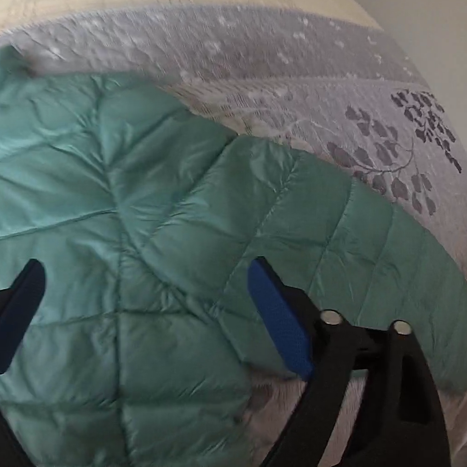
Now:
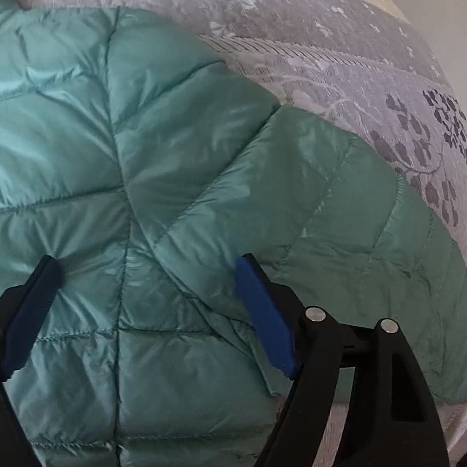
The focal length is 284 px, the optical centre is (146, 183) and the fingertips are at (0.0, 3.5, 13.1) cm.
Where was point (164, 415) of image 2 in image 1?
[155, 377]
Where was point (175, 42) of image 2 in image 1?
[147, 99]
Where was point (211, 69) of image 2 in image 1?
[175, 117]
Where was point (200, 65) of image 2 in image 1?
[167, 115]
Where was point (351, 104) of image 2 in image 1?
[307, 123]
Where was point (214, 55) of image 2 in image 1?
[179, 104]
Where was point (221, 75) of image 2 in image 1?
[183, 121]
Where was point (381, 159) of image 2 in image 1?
[335, 166]
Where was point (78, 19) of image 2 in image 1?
[75, 87]
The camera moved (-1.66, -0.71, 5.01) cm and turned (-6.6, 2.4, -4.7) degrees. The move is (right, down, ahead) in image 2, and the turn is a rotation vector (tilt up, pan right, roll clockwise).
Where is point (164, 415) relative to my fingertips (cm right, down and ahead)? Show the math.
Same point in image 1: (155, 377)
Lens distortion: too large to triangulate
Depth by eye ≈ 9.1 cm
Right of the camera ≈ 0.8 cm
Down from the camera ≈ 10.0 cm
Offset = (right, down, depth) - fingertips = (0.8, 10.0, 9.1) - (0.0, 3.5, 13.1) = (0.8, 6.5, -4.0) cm
Between the fingers? no
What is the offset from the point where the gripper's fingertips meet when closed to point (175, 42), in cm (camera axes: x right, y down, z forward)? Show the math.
Same point in image 1: (147, 99)
Lens distortion: too large to triangulate
Depth by eye ≈ 13.8 cm
Right of the camera ≈ 1.5 cm
Down from the camera ≈ -7.6 cm
Offset = (right, down, depth) - fingertips = (1.5, -7.6, 13.8) - (0.0, 3.5, 13.1) = (1.5, -11.1, 0.7) cm
Between the fingers? no
